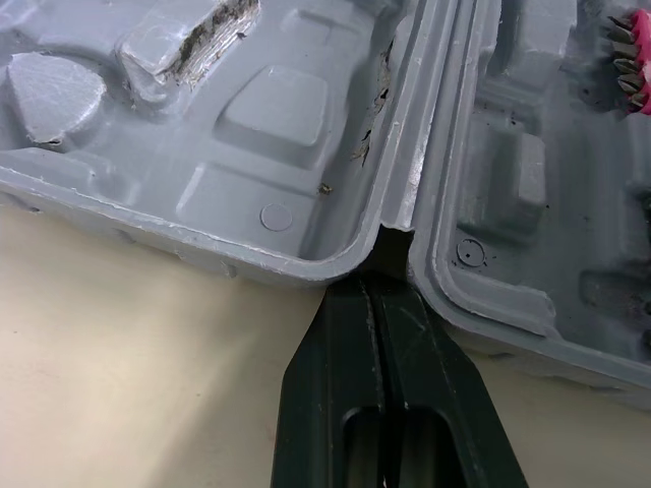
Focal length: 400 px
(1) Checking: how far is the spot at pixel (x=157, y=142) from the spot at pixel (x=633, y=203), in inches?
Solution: 5.2 inches.
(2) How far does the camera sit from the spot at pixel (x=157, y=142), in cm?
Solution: 10.4 centimeters.
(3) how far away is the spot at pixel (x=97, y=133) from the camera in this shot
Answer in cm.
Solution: 9.9 centimeters.
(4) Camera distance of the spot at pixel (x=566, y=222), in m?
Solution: 0.111 meters.
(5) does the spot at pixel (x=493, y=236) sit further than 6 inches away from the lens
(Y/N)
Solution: N.
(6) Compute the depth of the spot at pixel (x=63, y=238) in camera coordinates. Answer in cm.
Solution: 9.5 centimeters.
